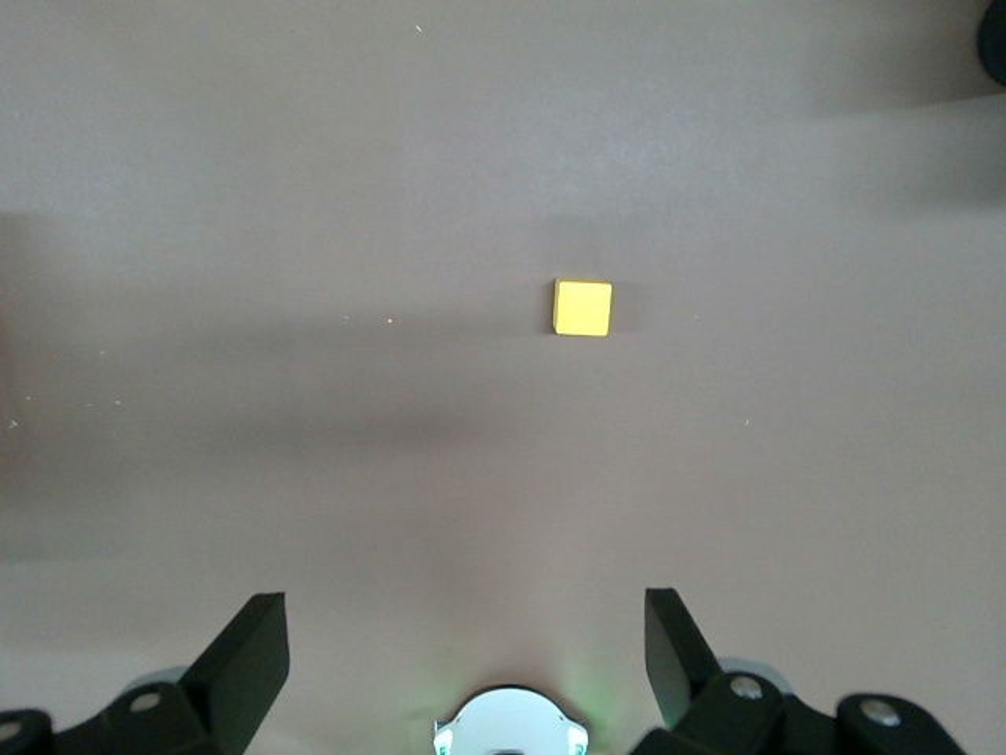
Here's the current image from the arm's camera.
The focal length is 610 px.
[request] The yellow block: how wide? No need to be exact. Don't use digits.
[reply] two inches
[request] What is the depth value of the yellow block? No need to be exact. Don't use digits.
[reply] twenty-three inches
